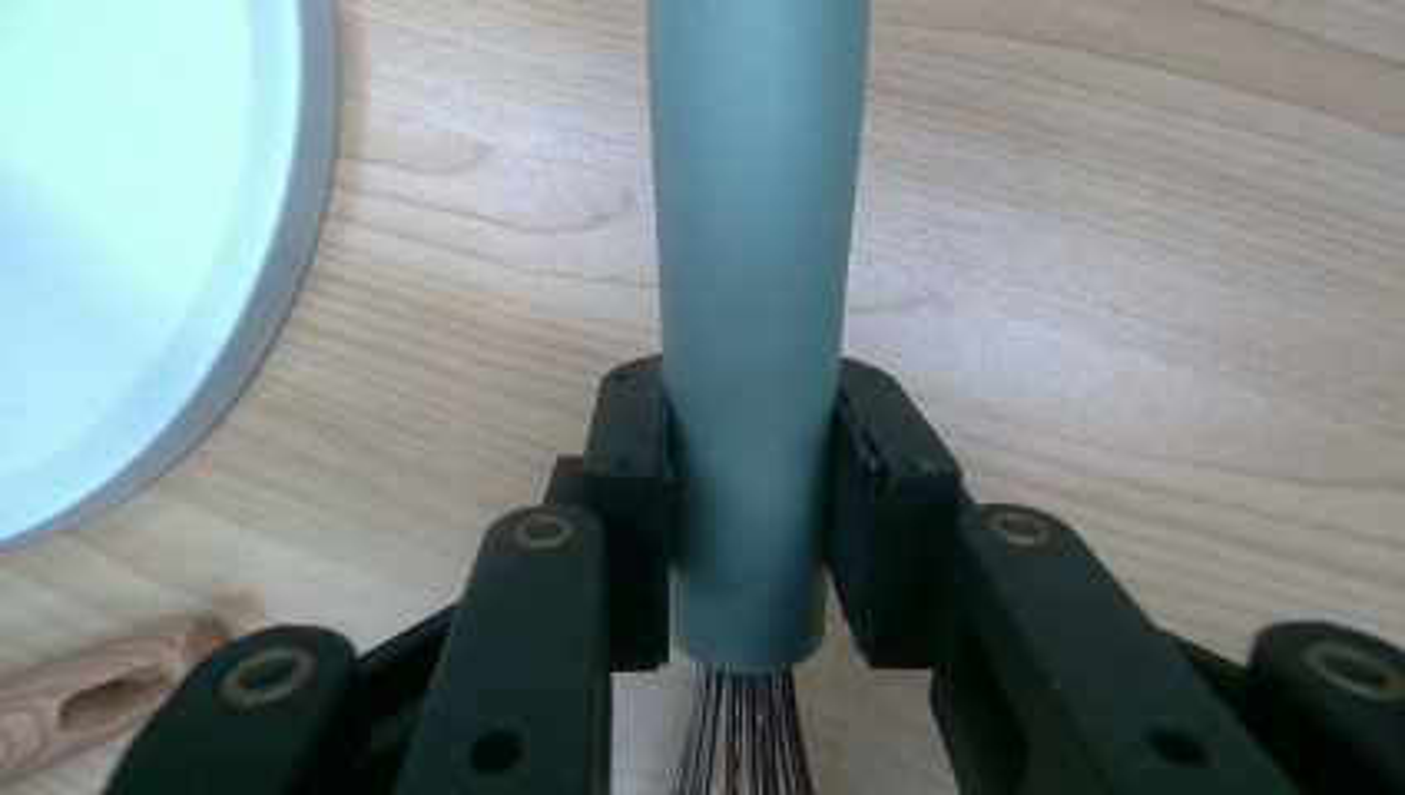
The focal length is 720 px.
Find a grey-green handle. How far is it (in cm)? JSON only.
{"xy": [757, 61], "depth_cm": 7.1}
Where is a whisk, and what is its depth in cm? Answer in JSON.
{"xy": [743, 703], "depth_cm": 9.9}
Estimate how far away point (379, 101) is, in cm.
15.6
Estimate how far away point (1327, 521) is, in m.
0.142
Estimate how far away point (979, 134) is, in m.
0.145
